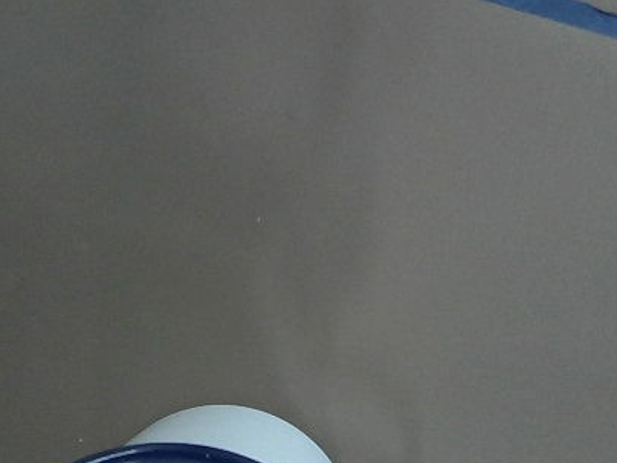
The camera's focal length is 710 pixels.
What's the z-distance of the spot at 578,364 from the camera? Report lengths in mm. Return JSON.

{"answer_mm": 257}

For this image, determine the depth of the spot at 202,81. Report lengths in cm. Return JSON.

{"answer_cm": 26.8}

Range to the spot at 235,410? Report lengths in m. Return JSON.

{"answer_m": 0.252}

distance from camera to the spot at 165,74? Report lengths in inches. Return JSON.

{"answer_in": 10.6}

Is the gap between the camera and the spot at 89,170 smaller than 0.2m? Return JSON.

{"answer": false}

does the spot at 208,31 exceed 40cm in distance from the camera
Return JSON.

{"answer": false}

